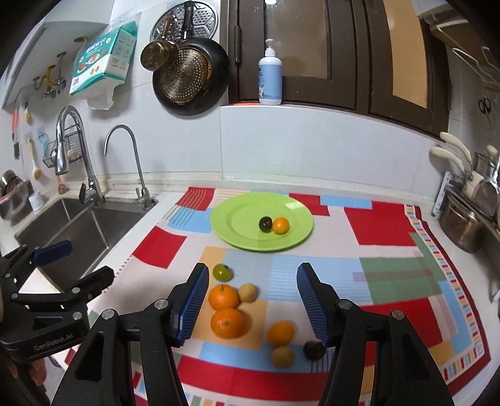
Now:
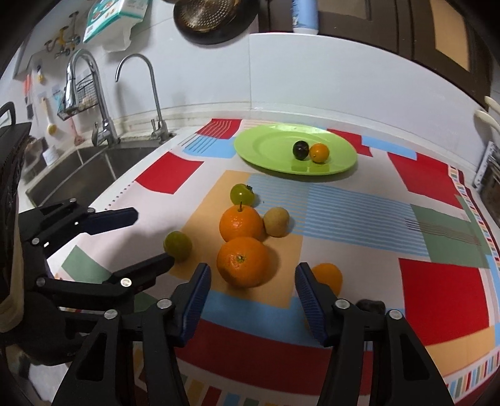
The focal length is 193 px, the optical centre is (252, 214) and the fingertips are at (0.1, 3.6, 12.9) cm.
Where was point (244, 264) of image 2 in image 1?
[228, 326]
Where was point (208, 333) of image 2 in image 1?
[207, 368]
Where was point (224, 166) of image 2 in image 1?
[204, 241]
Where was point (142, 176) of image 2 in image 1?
[137, 250]
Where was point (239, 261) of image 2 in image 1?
[225, 324]
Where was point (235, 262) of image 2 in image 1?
[222, 325]
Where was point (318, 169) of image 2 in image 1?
[280, 242]
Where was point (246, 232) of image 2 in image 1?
[228, 305]
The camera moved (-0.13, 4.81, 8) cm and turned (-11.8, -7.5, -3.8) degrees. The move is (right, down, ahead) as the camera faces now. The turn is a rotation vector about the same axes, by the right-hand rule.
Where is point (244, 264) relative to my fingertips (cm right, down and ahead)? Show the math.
In image 1: (228, 326)
Lens distortion: too large to triangulate
Depth ≈ 13.3 cm
Right of the camera = (x - centre x) × depth / focal length = (244 - 252) × 13.3 / 193 = -0.6 cm
Down from the camera = (y - centre y) × depth / focal length = (264 - 214) × 13.3 / 193 = 3.4 cm
Offset = (right, down, depth) - fingertips = (-0.6, 3.4, 13.3) - (0.1, 3.6, 12.9) = (-0.7, -0.2, 0.4) cm
Would the fingertips close on that exact spot? yes
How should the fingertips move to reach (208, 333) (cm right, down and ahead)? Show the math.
In image 1: (207, 368)
Lens distortion: too large to triangulate
Depth ≈ 12.2 cm
Right of the camera ≈ -3.3 cm
Down from the camera ≈ 8.9 cm
Offset = (right, down, depth) - fingertips = (-3.3, 8.9, 12.2) - (0.1, 3.6, 12.9) = (-3.4, 5.3, -0.7) cm
Would the fingertips close on that exact spot? no
